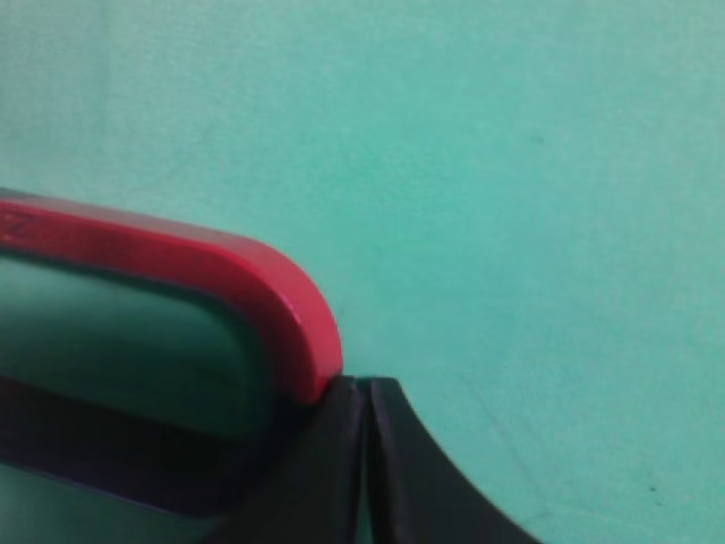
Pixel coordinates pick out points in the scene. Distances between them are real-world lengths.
As the crow flies, pixel (414, 470) to pixel (299, 483) is 16 mm.
As the crow flies, pixel (538, 501) to pixel (322, 419) is 57 mm.
From the camera's viewpoint, the closer of pixel (414, 470) and pixel (585, 504) is pixel (414, 470).
Of pixel (538, 501) and pixel (357, 418), the one sitting further away is pixel (538, 501).
